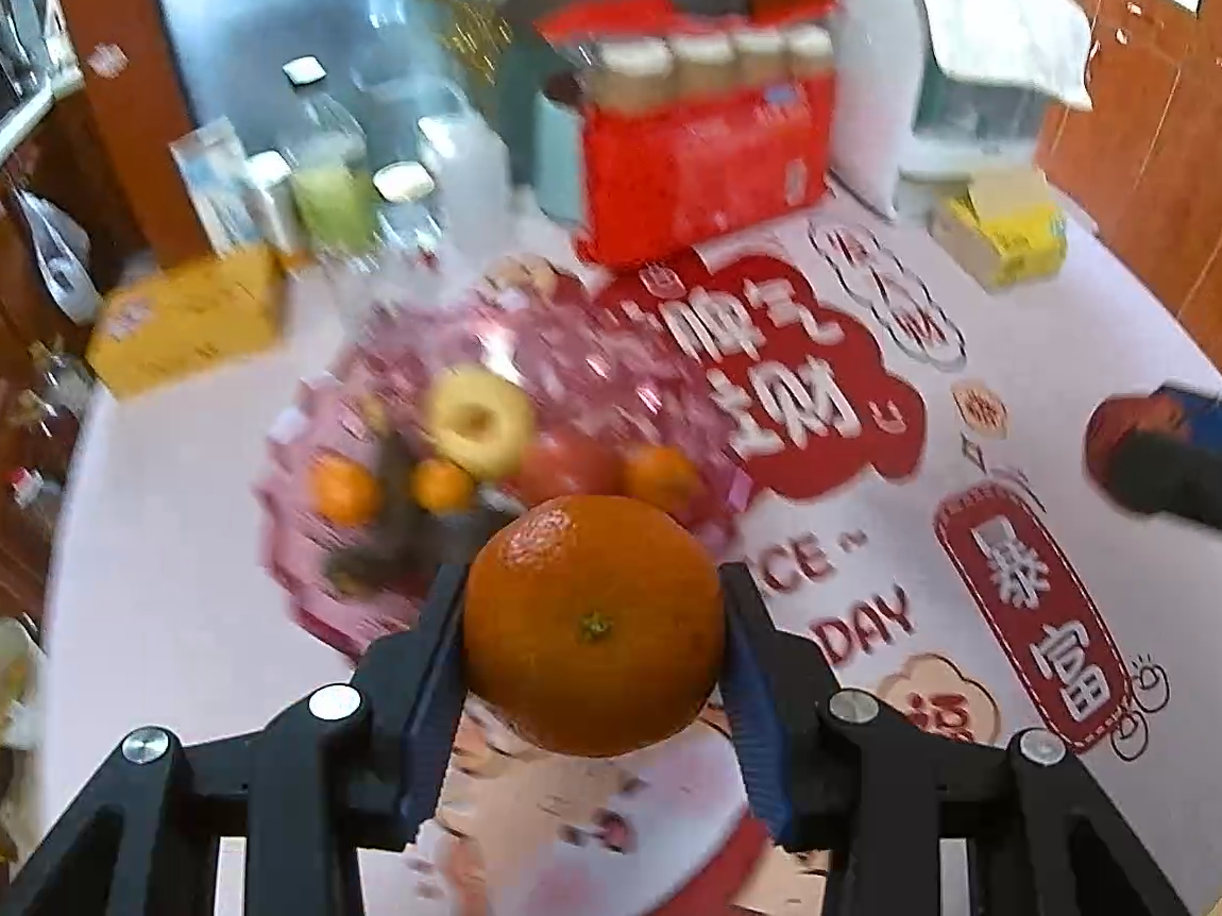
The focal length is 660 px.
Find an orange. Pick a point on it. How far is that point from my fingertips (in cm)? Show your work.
Where the fingertips would meet: pixel (582, 587), depth ≈ 13.1 cm
Orange: pixel (590, 605), depth ≈ 9.3 cm
Forward = object depth − fingertip depth = 9.3 − 13.1 = -3.8 cm
Right of the fingertips ≈ 0.1 cm
Down from the fingertips ≈ -0.7 cm
Straight-line distance = √(forward² + right² + down²) = √((-3.8)² + 0.1² + (-0.7)²) = 3.9 cm
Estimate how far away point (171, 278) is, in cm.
52.1
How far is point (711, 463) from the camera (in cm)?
36.7
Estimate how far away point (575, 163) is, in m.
0.558
